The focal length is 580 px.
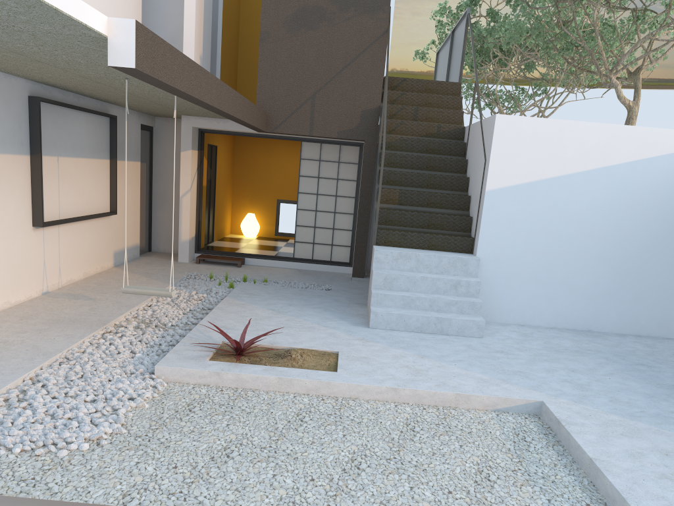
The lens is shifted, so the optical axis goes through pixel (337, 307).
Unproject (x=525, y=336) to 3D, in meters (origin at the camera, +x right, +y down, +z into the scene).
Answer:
(1.99, 0.30, 6.12)

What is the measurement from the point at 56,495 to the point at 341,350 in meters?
2.73

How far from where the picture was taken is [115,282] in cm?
725

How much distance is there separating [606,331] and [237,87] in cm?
835

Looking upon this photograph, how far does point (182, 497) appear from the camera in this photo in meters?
2.86

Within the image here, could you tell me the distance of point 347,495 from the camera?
3.00 meters

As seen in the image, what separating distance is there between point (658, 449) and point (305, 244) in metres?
6.59

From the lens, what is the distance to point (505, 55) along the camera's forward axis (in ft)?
45.0

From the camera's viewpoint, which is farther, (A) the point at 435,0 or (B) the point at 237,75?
(A) the point at 435,0

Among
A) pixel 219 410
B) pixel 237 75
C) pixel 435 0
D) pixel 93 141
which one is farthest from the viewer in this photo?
pixel 435 0

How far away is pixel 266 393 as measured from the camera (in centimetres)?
426

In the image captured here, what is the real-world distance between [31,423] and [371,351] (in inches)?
107

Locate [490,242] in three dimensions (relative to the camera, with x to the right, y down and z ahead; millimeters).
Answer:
(1699, -720, 6424)

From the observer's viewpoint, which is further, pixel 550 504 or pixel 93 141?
pixel 93 141

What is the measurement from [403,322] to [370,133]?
3.54 meters

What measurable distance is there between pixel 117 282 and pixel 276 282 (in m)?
2.12

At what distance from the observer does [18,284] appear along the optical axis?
19.2ft

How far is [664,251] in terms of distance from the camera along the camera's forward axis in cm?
640

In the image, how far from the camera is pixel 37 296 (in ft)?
20.4

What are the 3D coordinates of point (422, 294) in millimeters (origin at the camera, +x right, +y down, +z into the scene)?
(904, -138, 6116)

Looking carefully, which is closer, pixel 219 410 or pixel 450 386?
pixel 219 410

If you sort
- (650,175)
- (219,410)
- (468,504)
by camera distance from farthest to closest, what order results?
1. (650,175)
2. (219,410)
3. (468,504)

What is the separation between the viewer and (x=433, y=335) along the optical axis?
582 centimetres
